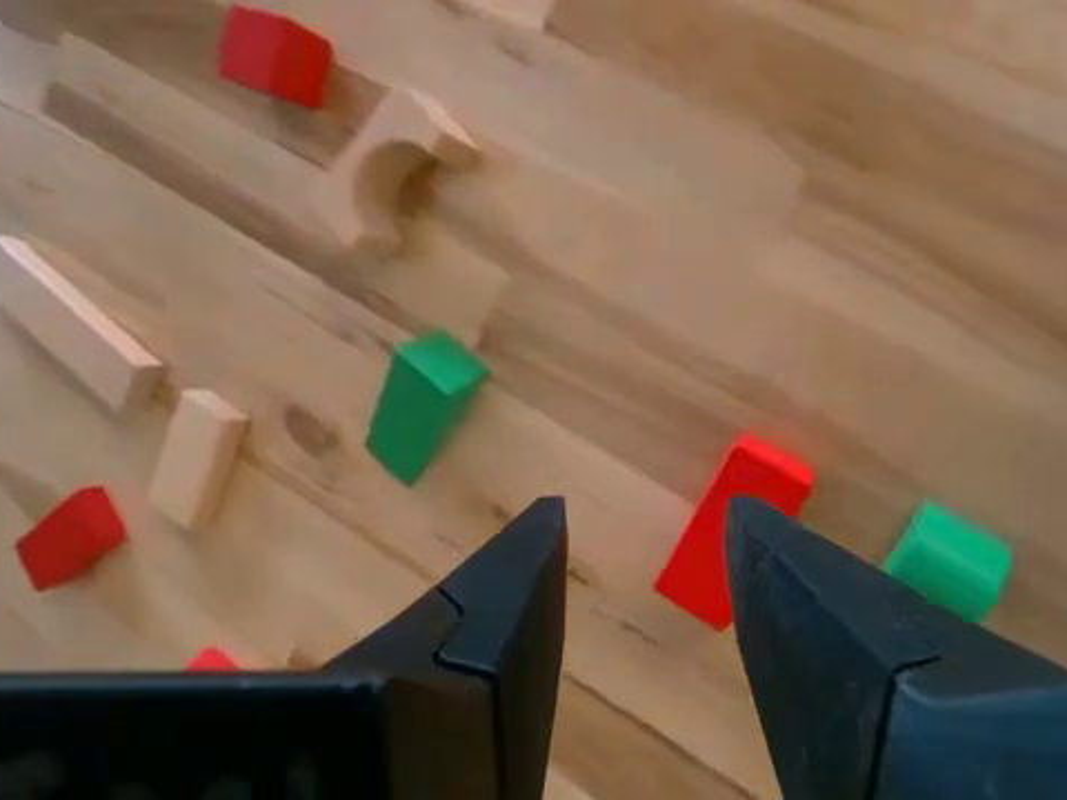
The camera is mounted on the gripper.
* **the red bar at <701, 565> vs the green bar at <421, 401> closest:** the red bar
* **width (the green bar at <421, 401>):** 34 mm
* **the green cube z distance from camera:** 232 mm
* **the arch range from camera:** 294 mm
